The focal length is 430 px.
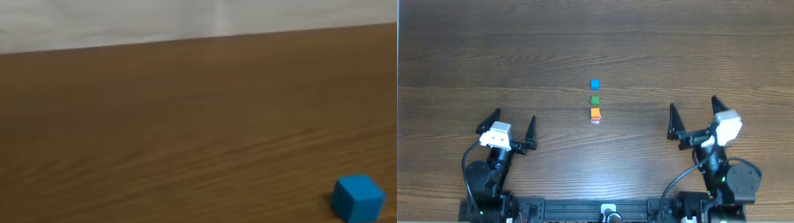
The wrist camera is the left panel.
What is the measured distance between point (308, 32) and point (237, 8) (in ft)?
0.423

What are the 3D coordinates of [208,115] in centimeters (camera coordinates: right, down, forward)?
(1.0, 0.4, 48.7)

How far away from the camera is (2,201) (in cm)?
34.8

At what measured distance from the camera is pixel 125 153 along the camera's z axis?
41.9 centimetres

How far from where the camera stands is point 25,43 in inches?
23.58

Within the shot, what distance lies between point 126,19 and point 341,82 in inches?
12.05

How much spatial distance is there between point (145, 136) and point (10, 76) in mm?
222

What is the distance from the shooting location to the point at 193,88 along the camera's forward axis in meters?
0.538

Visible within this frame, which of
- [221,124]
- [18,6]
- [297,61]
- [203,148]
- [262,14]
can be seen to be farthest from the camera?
[262,14]

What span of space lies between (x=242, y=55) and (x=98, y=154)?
0.984ft

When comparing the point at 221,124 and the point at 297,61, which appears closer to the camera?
the point at 221,124

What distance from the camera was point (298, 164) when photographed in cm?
42.5

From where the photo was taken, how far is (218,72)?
0.583 metres

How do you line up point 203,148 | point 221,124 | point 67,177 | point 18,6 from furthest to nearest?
point 18,6 → point 221,124 → point 203,148 → point 67,177

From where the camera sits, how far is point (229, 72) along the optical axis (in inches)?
23.05

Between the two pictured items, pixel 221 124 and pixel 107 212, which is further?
pixel 221 124

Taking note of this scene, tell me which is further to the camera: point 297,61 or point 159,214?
point 297,61

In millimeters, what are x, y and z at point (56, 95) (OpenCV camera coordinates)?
(-170, -19, 502)

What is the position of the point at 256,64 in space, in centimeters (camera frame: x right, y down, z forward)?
(7.7, -6.5, 61.1)

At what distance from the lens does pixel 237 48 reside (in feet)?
2.149

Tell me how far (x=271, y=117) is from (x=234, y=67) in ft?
0.412

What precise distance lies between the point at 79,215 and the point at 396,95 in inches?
16.03

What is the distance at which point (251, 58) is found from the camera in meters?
0.629
